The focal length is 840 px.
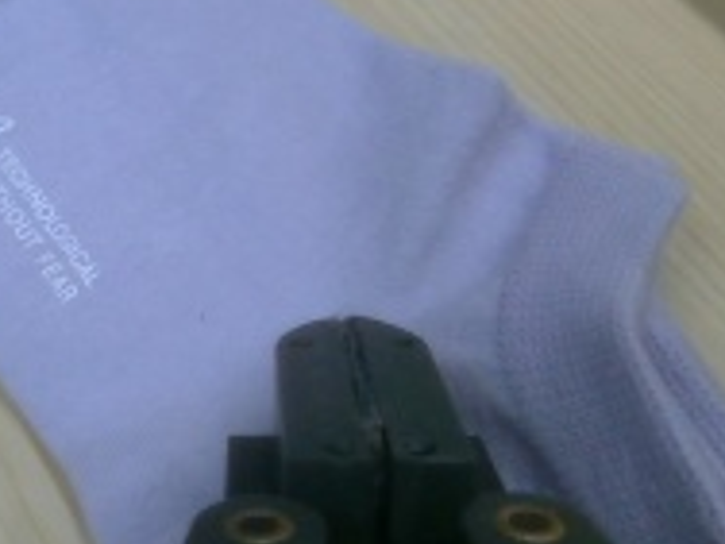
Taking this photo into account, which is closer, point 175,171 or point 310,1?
point 175,171

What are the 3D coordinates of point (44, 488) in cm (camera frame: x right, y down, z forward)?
(-4.3, 2.9, 10.6)

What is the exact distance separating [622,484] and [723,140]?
6.6 centimetres

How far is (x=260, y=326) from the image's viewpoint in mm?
104

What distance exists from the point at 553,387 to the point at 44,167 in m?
0.076

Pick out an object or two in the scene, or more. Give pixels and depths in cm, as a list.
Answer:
- ribbed cuff (607, 356): 9.8 cm

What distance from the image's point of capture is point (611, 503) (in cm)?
9.6

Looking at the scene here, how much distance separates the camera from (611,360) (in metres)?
0.098

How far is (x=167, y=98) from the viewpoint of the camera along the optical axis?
12.6 cm

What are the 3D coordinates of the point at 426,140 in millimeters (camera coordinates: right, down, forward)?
(8, -18, 117)

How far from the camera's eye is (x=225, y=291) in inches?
4.19

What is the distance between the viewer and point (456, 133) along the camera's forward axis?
4.57 inches

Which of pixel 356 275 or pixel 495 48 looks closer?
pixel 356 275

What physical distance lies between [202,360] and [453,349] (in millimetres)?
31

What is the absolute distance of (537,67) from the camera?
14.4 cm

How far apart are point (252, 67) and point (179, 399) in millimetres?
56

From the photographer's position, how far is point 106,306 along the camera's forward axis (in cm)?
10.5

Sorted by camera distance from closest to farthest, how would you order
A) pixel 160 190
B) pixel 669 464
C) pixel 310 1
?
pixel 669 464, pixel 160 190, pixel 310 1
